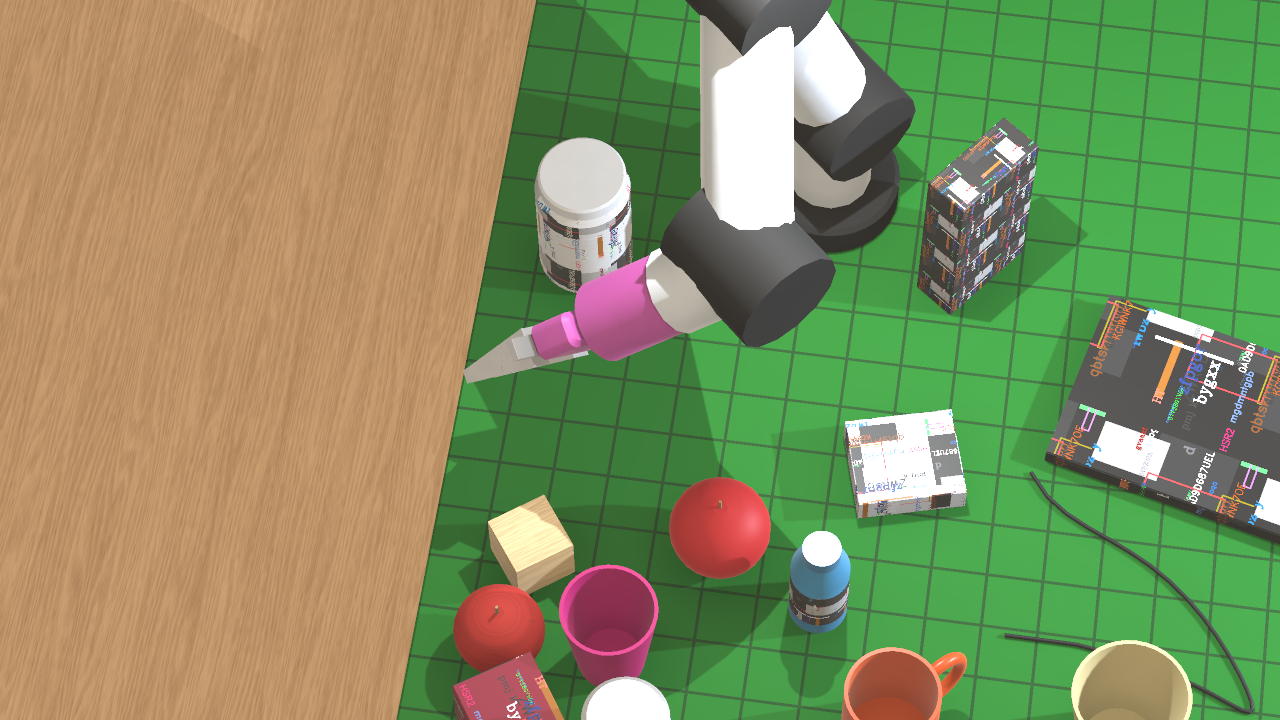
What's the depth to the jar at (583, 212) (metres)? Format: JSON
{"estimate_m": 2.82}
Camera-wise, the bottle at (819, 583) or the spot at pixel (249, 105), which is closer? Format: JSON
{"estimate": "bottle at (819, 583)"}
How far apart, point to point, are the block at (531, 545) and the bottle at (819, 583) (metres)? Format: JSON
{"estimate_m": 0.23}
What's the distance from my viewpoint to the cup at (609, 621) (metres)? Format: JSON
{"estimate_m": 2.78}
